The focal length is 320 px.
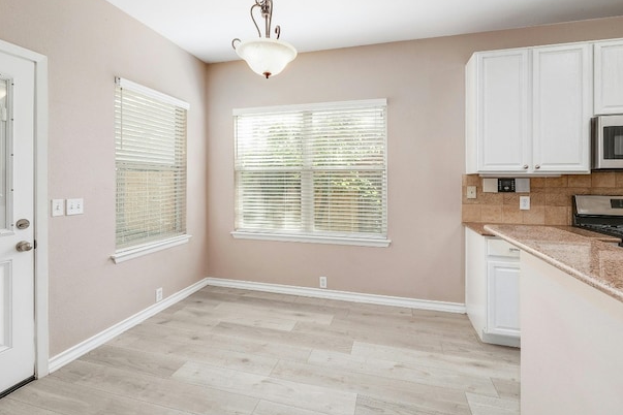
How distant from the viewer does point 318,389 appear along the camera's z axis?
200 centimetres

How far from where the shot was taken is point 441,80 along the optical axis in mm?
3167

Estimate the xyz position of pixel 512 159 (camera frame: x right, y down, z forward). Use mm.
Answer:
(1723, -411, 2713)

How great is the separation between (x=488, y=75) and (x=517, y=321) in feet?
6.73

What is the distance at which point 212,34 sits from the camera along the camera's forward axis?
10.3 feet

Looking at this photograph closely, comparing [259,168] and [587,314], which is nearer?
[587,314]

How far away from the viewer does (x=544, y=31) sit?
2929mm

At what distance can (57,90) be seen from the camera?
2.19m

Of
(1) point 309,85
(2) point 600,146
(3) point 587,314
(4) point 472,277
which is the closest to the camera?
(3) point 587,314

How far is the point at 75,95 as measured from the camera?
2.32 m

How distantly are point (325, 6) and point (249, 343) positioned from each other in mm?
2862

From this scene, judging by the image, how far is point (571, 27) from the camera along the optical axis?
2874 mm

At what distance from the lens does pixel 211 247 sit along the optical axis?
3983mm

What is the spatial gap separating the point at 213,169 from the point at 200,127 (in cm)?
52

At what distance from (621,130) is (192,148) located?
12.9 ft

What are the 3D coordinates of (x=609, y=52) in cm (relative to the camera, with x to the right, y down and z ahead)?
(236, -123, 252)

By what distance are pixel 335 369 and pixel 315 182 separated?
1970mm

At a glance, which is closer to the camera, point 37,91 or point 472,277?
point 37,91

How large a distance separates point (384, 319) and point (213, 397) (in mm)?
1713

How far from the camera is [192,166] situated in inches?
144

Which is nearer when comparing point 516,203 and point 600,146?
point 600,146

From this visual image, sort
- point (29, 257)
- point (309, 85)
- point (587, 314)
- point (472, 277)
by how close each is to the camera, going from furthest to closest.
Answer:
point (309, 85)
point (472, 277)
point (29, 257)
point (587, 314)

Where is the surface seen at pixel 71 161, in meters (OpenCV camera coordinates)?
(-1.74, -0.33, 2.30)
